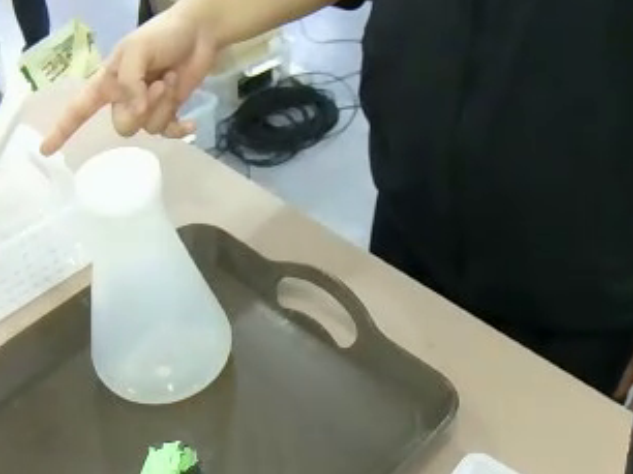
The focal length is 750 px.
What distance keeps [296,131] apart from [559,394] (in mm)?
1868

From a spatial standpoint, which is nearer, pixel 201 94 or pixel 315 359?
pixel 315 359

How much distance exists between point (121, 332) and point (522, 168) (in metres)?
0.32

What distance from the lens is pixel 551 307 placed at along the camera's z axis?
627 mm

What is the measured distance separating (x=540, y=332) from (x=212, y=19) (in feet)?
1.32

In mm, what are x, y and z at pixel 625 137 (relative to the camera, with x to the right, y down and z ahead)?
(215, -72, 493)

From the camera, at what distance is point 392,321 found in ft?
1.90

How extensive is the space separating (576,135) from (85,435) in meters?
0.41

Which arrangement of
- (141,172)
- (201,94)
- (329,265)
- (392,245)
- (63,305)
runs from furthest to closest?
(201,94)
(392,245)
(329,265)
(63,305)
(141,172)

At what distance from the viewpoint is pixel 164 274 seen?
475mm

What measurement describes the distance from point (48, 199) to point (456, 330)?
397 mm

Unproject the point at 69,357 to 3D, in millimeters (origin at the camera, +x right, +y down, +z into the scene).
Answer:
(-194, 91, 561)

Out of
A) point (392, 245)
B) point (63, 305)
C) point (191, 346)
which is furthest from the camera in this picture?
point (392, 245)

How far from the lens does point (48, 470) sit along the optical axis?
19.11 inches

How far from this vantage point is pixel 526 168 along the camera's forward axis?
551 millimetres

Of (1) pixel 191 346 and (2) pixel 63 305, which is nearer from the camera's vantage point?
(1) pixel 191 346

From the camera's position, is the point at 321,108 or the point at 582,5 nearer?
the point at 582,5

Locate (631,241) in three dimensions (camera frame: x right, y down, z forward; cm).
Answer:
(24.3, 0.2, 54.6)

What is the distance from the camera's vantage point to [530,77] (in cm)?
50.7

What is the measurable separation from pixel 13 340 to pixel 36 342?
1.8cm

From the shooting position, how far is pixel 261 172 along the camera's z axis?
2.20 meters

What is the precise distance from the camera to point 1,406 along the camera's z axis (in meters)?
0.53

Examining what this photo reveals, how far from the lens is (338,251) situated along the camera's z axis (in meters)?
0.64
